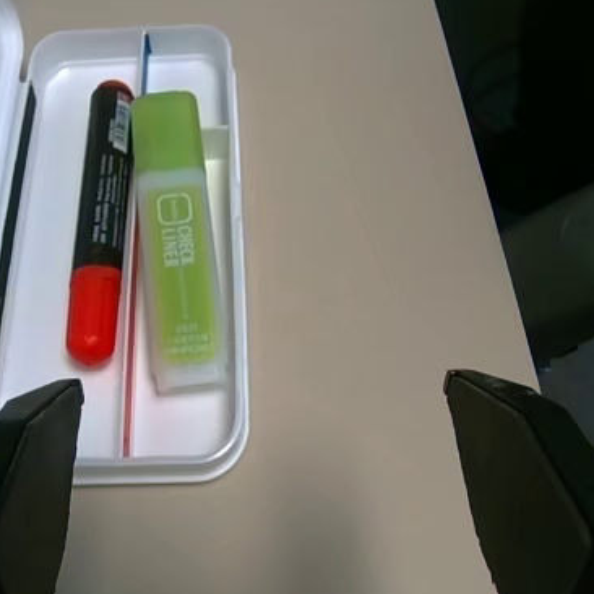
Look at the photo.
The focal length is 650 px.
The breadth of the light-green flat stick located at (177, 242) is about 2.5 cm.
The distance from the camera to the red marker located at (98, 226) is 22.9 cm.
